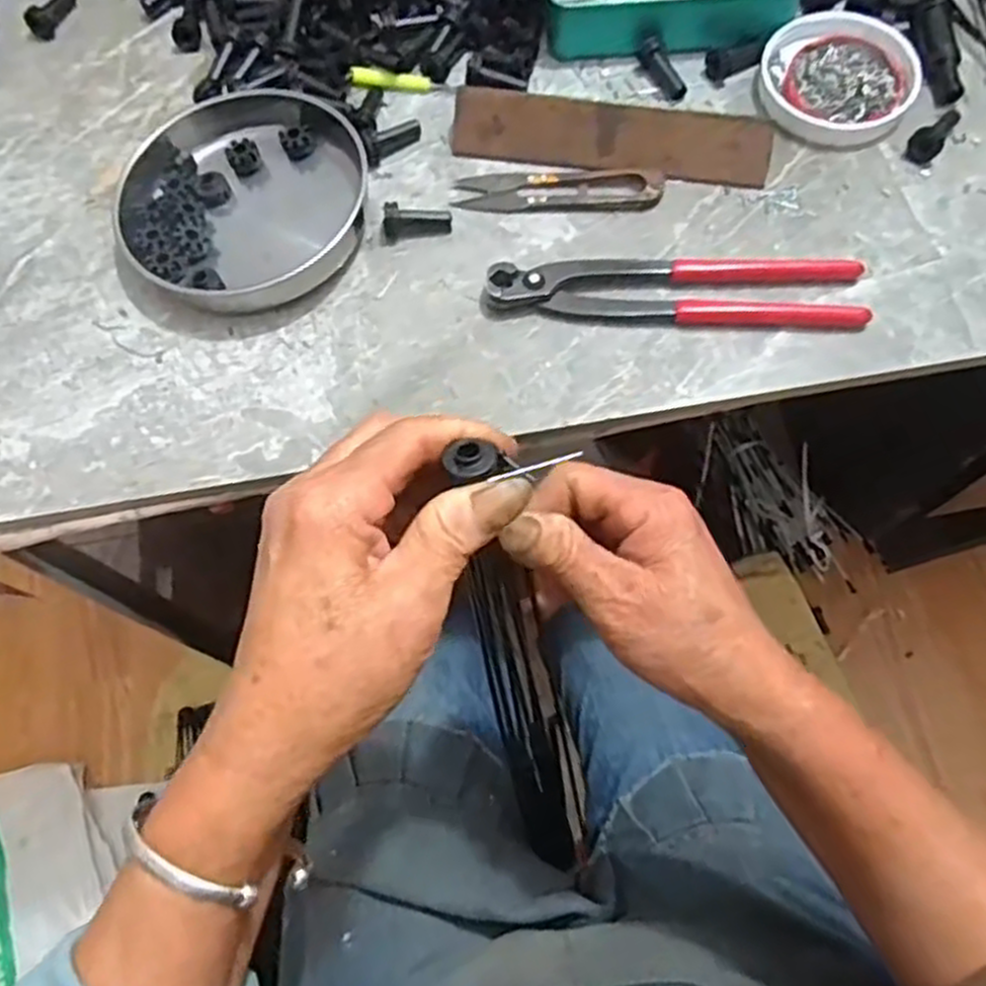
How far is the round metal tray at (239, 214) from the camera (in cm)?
45.1
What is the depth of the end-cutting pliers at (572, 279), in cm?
42.5
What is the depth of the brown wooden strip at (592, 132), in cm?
45.7
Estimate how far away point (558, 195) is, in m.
0.450
